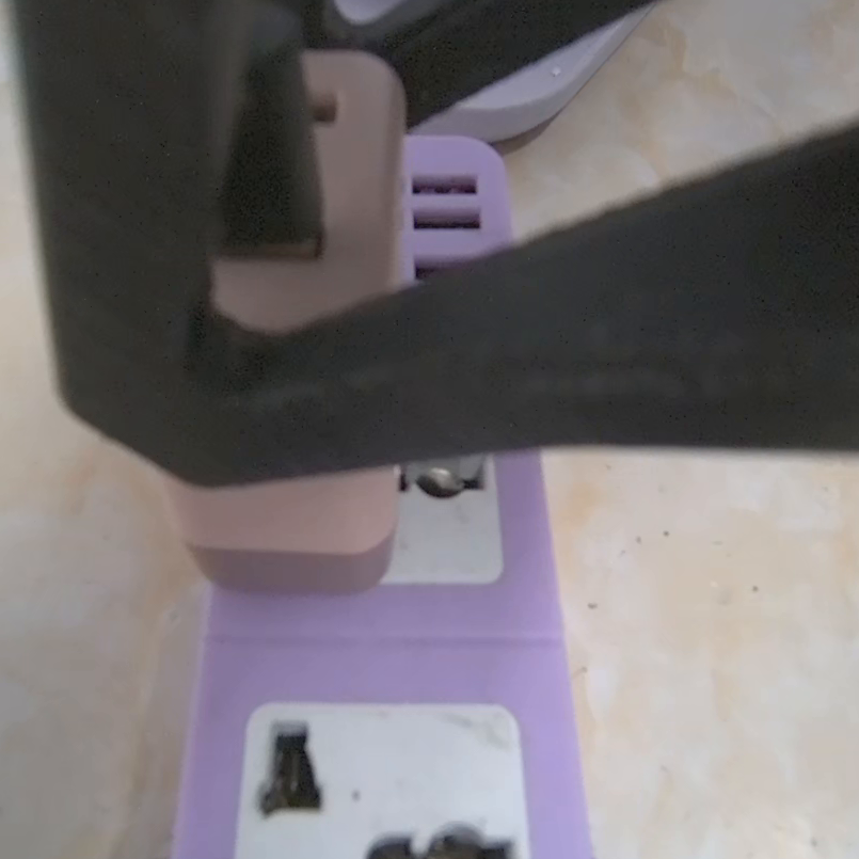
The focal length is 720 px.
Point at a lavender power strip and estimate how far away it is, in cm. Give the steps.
Position in the image: (458, 646)
Endpoints: (184, 766), (579, 766)
Apparent size = 579 − 184 = 395 px
Real size ≈ 4.5 cm
Distance from the camera = focal length × real size / apparent size = 720 × 4.5 / 395 = 8.2 cm
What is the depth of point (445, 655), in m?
0.087
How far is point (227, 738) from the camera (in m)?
0.083
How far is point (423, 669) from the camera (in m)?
0.086
